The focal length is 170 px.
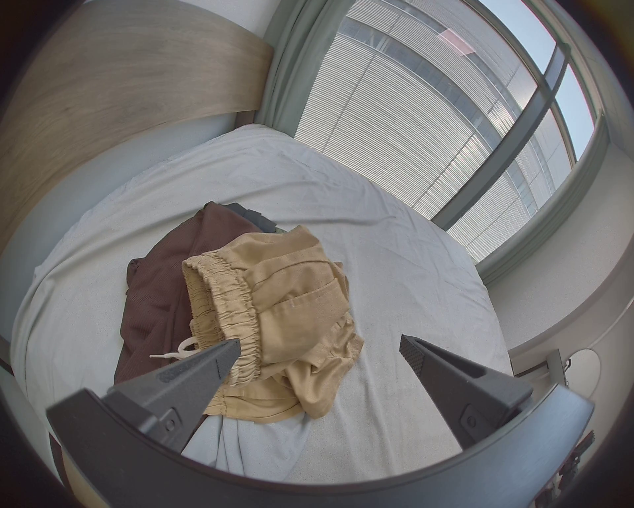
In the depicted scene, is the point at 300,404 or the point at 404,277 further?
the point at 404,277

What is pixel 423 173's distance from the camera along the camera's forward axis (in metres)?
1.077

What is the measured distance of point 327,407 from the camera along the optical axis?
0.190 metres

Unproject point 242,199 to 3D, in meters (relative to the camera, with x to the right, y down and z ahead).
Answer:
(-0.190, -0.141, 0.409)

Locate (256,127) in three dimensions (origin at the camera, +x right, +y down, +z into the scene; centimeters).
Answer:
(-34.0, -72.6, 80.8)

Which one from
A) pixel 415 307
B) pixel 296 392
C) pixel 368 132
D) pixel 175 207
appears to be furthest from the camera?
pixel 368 132

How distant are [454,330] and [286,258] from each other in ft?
2.147

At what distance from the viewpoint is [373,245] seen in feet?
1.773

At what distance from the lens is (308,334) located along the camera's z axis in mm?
139

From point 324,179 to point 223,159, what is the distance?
0.413m

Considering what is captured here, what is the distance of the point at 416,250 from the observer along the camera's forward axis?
681 millimetres

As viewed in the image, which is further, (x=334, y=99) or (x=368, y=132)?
(x=368, y=132)

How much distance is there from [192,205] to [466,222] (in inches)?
70.42

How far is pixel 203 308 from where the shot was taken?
0.623 ft

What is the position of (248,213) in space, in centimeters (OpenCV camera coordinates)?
(-13.2, -8.0, 31.7)

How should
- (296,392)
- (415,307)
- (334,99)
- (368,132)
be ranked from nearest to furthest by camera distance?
(296,392) < (415,307) < (334,99) < (368,132)

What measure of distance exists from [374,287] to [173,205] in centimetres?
52.0

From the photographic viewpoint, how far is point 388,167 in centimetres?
108.9

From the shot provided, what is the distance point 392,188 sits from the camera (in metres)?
1.190

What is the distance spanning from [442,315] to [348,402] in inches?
18.20

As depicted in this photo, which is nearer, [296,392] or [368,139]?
[296,392]

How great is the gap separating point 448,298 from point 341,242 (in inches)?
20.48

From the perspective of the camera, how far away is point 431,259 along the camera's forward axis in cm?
70.8
